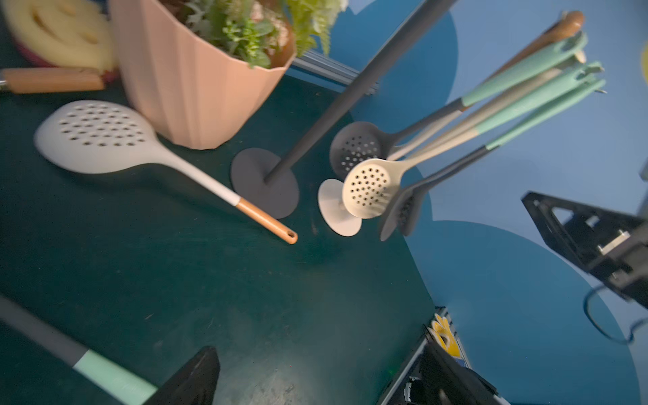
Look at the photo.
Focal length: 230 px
Q: Give me the range from the camera to the surface at (152, 343).
A: The distance from the camera to the surface at (152, 343) is 25.4 centimeters.
Q: Give me the range from the camera to the surface at (151, 308).
A: The distance from the camera to the surface at (151, 308) is 26.3 centimeters.
Q: Give me the range from the camera to the surface at (318, 194).
A: The distance from the camera to the surface at (318, 194) is 50.2 centimeters.
Q: Give me the range from the camera to the surface at (447, 80).
A: The distance from the camera to the surface at (447, 80) is 57.4 centimeters.
